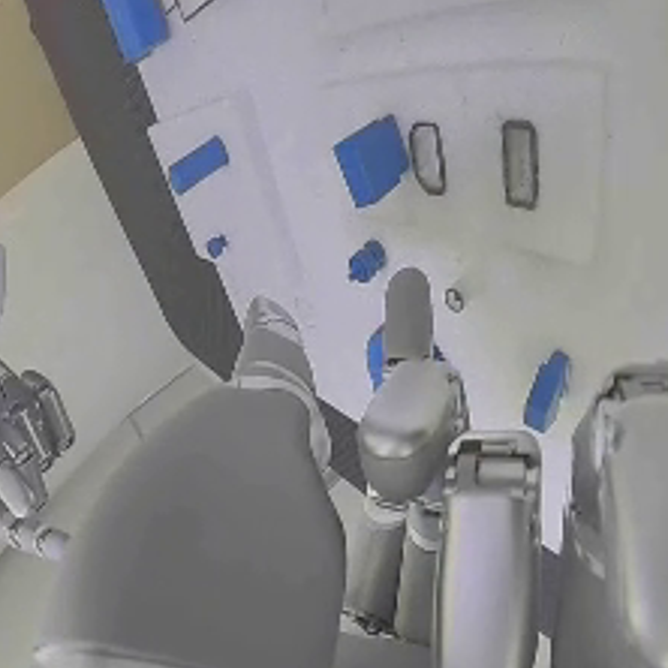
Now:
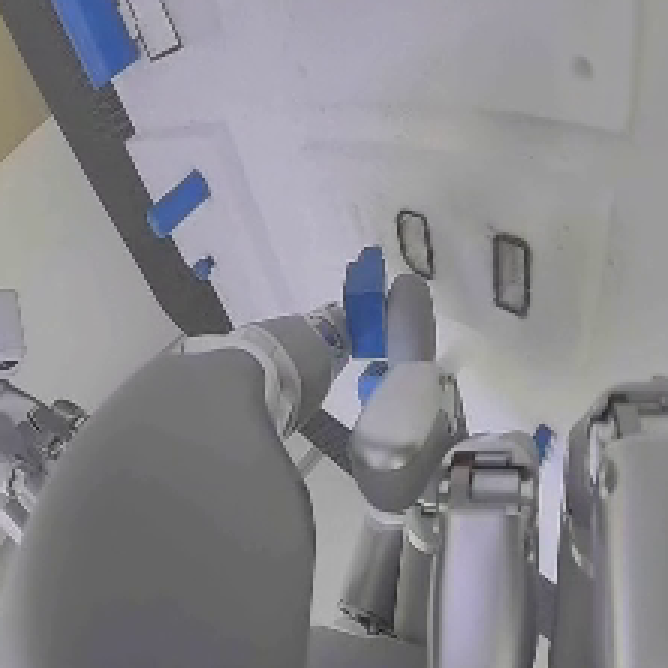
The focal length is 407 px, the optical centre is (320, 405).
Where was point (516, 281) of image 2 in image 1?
[524, 170]
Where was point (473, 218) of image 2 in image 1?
[483, 110]
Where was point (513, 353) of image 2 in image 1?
[523, 263]
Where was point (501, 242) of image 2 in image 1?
[508, 129]
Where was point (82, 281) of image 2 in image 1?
[88, 306]
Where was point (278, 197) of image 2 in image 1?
[294, 150]
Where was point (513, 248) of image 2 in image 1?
[520, 133]
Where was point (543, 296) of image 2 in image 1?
[550, 181]
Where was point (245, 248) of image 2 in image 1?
[259, 218]
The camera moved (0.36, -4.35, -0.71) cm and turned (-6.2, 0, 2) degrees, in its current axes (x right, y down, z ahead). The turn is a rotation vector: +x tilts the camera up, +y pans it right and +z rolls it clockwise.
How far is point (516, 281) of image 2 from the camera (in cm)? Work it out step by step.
In image 1: (524, 170)
Lens distortion: too large to triangulate
Depth ≈ 11.1 cm
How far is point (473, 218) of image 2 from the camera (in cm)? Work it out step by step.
In image 1: (483, 110)
Lens distortion: too large to triangulate
Depth ≈ 11.0 cm
